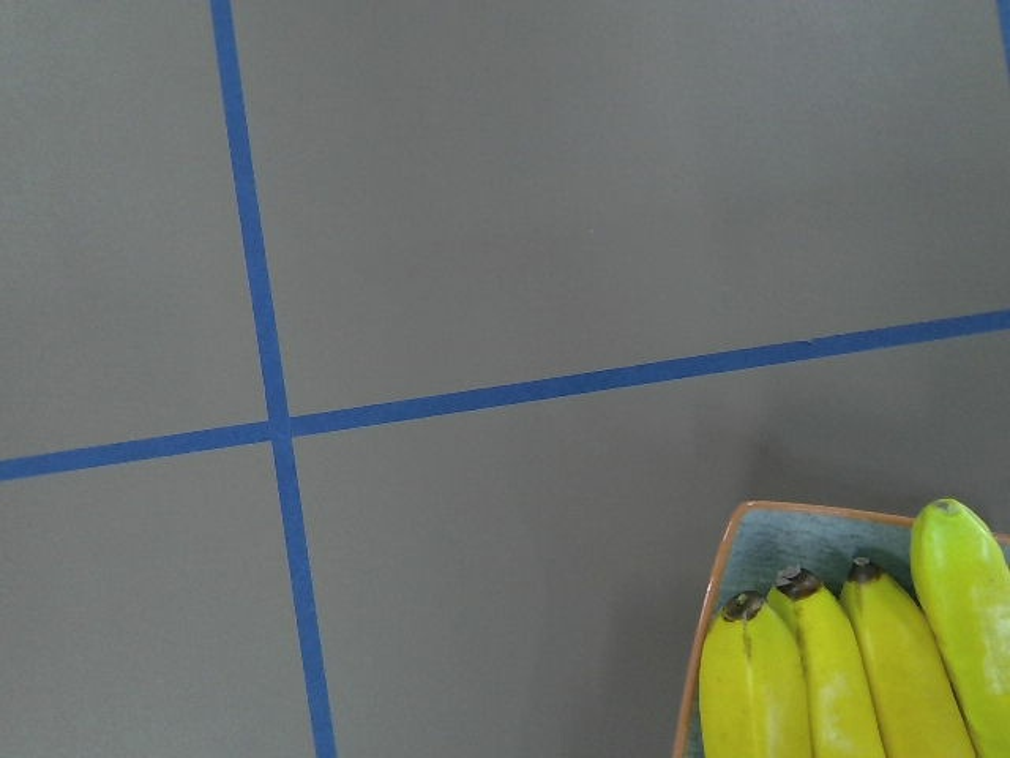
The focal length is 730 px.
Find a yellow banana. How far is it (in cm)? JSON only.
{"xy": [751, 690], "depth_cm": 27.3}
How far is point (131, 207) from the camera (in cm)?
36.2
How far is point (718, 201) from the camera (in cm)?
37.3
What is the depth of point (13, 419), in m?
0.358
